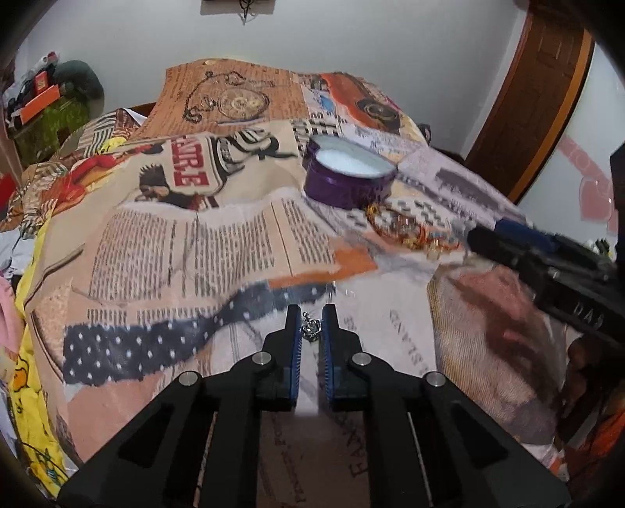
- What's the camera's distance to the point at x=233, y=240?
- 17.9 cm
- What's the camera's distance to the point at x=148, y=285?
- 13.3 cm
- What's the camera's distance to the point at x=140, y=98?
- 97.2 cm
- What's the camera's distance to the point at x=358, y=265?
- 16.1 cm
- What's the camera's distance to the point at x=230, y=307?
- 12.8 cm
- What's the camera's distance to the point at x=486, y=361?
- 9.9 cm
